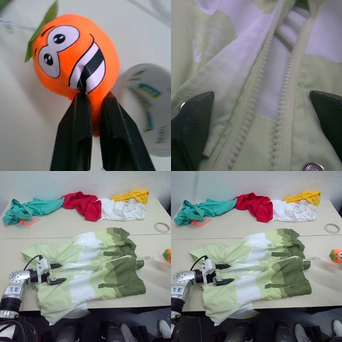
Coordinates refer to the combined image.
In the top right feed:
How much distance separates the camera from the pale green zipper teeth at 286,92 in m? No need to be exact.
The pale green zipper teeth at 286,92 sits about 0.11 meters away.
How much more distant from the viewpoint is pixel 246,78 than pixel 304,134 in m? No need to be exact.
Pixel 246,78 is farther by 0.02 meters.
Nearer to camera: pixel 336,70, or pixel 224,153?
Should be pixel 224,153.
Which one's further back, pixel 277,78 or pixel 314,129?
Pixel 277,78 sits farther back.
